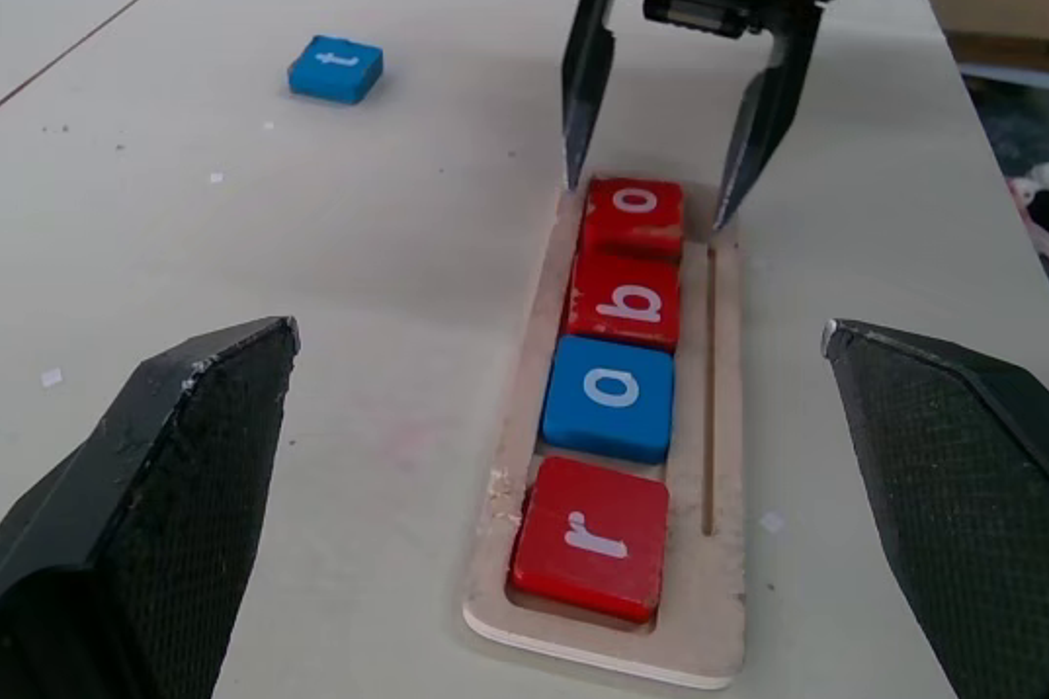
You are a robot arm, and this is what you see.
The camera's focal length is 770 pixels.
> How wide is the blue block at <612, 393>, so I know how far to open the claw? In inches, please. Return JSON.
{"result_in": 1.2}
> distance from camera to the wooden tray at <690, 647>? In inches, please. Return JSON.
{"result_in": 6.2}
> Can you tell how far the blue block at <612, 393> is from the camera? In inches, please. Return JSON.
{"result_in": 7.8}
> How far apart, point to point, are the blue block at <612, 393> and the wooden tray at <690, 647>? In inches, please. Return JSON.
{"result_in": 2.5}
